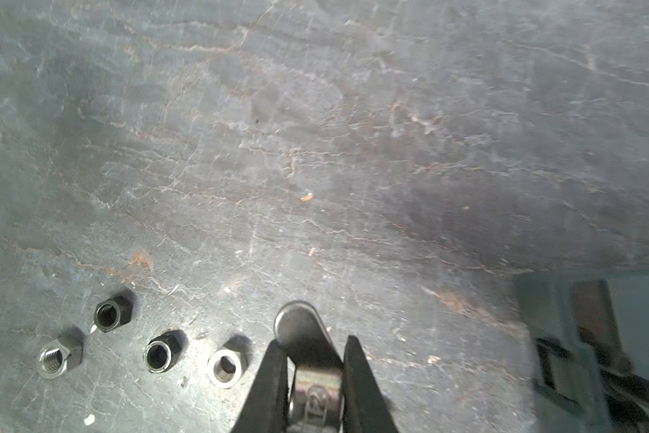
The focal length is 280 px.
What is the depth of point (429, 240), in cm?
20.7
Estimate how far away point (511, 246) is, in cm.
20.2
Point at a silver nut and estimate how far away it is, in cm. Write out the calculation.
Position in the image: (61, 352)
Opposite edges: (50, 341), (67, 370)
Apparent size = sqrt((67 - 50)^2 + (370 - 341)^2) = 34 px
Physical size ≈ 2.4 cm
Depth = focal length * physical size / apparent size = 280 * 2.4 / 34 = 19.8 cm
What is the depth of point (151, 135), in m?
0.233
